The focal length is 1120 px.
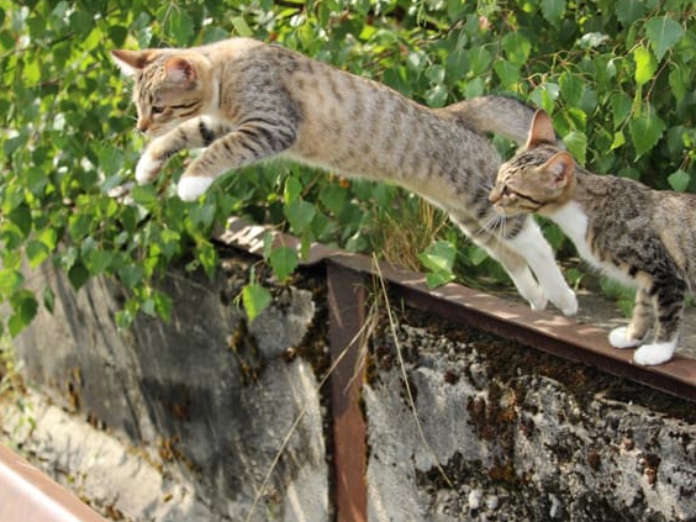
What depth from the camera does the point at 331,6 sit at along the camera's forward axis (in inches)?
167

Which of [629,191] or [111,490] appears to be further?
[111,490]

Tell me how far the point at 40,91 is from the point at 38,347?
208cm

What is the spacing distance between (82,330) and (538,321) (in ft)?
10.8

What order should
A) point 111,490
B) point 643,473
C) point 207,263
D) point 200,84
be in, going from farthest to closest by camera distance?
point 111,490, point 207,263, point 200,84, point 643,473

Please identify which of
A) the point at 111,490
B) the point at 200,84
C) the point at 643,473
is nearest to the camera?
the point at 643,473

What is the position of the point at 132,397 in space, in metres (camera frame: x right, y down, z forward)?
(-1.15, 0.73, 6.02)

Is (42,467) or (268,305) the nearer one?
(268,305)

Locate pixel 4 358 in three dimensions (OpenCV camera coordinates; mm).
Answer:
(-2205, 626, 7250)

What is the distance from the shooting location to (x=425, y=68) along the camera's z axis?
4505 mm

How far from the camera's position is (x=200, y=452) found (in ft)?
18.2

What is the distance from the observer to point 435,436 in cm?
425

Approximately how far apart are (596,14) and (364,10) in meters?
0.97

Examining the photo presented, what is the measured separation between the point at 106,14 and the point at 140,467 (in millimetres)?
2409

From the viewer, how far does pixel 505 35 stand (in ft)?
13.3

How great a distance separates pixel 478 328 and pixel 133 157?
1606 millimetres

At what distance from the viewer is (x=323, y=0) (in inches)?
166

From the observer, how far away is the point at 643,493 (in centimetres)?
341

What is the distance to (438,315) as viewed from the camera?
170 inches

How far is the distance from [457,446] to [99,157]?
199 cm

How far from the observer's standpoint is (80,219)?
5106 mm

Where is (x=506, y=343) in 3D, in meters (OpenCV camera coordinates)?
(0.57, 0.30, 4.01)

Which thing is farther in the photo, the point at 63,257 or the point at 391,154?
the point at 63,257
